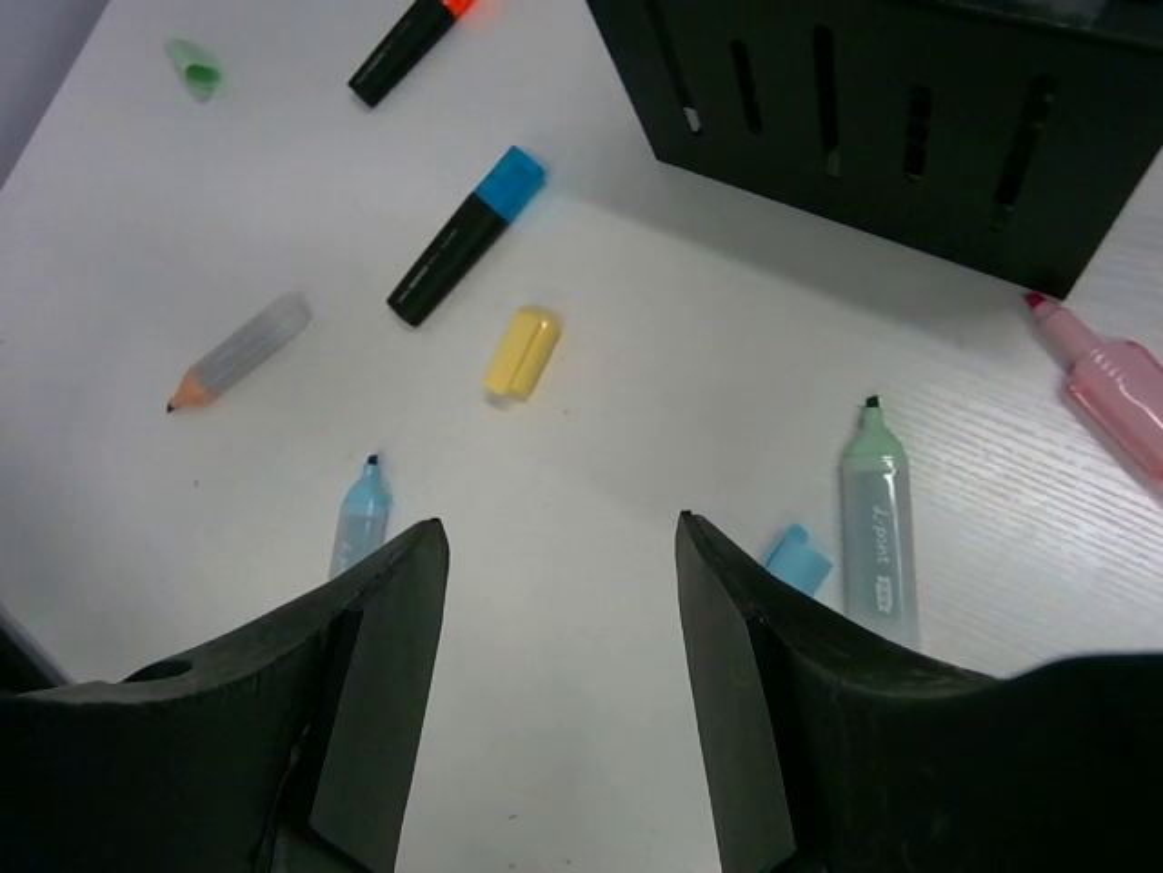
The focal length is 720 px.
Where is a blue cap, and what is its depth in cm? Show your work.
Pixel: (515, 180)
Opposite edges: (491, 208), (533, 158)
Size in the image = sqrt((533 - 491)^2 + (208 - 158)^2) = 65 px
Actual size: about 3.3 cm
Distance from the camera = focal length * actual size / size in the image = 720 * 3.3 / 65 = 36.6 cm
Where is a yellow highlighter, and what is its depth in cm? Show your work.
Pixel: (535, 328)
Opposite edges: (502, 396), (544, 311)
Size in the image = sqrt((544 - 502)^2 + (396 - 311)^2) = 95 px
Actual size: about 4.4 cm
Distance from the camera = focal length * actual size / size in the image = 720 * 4.4 / 95 = 33.3 cm
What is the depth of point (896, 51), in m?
0.203
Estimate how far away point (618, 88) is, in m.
0.368
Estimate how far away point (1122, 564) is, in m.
0.245
